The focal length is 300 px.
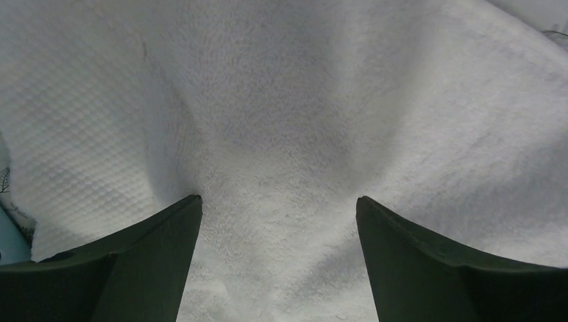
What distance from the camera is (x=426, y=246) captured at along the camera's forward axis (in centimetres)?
8.3

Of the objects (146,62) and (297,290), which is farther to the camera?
(297,290)

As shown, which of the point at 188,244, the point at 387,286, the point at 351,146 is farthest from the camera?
the point at 351,146

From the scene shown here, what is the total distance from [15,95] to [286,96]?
12.9 cm

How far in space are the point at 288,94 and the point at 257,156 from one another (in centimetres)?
3.9

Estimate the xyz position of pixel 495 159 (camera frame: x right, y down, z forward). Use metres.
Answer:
(0.114, -0.001, 0.159)

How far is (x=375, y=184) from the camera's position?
0.169m

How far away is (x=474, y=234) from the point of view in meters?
0.193

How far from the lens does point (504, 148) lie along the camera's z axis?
155 mm

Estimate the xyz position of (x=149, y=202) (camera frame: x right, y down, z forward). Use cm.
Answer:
(-7.7, 2.3, 16.8)

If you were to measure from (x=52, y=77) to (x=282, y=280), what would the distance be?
0.614 ft

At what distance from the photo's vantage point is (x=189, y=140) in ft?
0.504

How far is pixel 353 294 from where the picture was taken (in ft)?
0.735

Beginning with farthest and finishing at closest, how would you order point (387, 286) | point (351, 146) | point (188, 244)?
point (351, 146) > point (188, 244) > point (387, 286)

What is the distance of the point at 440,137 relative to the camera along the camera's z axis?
15.1 centimetres

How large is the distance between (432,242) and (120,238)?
0.093 m

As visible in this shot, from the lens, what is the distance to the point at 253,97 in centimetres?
14.0

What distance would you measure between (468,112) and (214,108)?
123mm

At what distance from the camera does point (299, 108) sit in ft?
0.469

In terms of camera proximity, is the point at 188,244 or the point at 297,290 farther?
the point at 297,290

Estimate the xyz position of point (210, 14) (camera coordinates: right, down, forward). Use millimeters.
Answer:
(-30, -59, 119)

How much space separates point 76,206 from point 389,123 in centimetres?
18.3

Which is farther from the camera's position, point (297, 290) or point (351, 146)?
point (297, 290)
